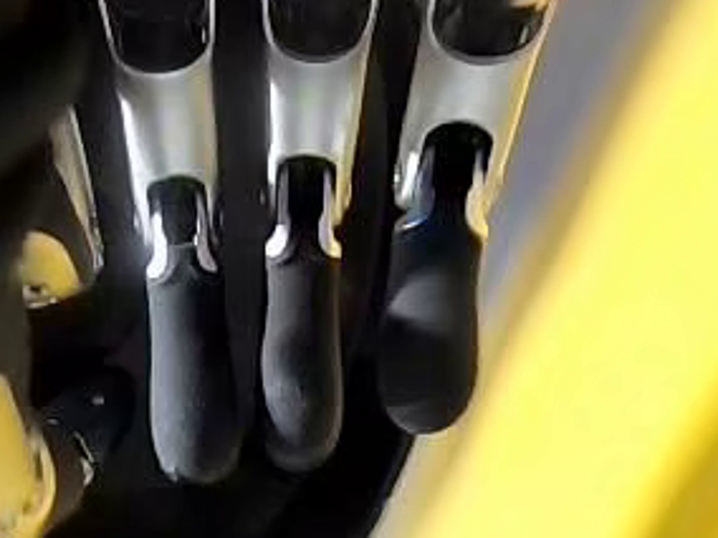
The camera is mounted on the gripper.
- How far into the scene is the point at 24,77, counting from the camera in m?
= 0.059
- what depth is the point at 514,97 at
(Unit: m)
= 0.132
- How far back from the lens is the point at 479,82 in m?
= 0.124
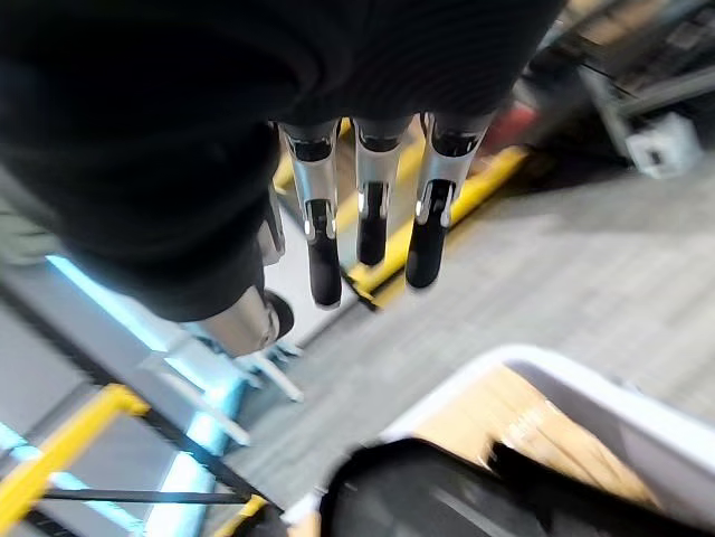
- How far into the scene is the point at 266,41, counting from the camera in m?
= 0.048
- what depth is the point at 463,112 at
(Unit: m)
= 0.080
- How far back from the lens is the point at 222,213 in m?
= 0.066
